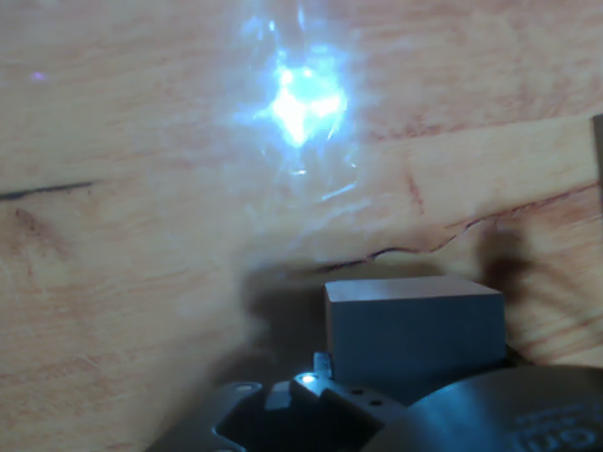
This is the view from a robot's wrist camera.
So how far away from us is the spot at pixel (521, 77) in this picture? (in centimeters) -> Roughly 27.2 cm.
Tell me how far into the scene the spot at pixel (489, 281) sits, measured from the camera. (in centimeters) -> Roughly 28.1 cm.
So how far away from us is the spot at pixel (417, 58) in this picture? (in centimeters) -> Roughly 27.0 cm.
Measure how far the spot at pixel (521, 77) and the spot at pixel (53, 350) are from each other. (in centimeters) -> Roughly 26.1 cm.
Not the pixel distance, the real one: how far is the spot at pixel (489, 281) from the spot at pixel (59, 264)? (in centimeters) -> Roughly 20.8 cm.
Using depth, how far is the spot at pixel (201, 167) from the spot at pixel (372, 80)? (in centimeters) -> Roughly 9.1 cm.
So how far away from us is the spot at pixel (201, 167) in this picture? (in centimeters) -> Roughly 27.1 cm.
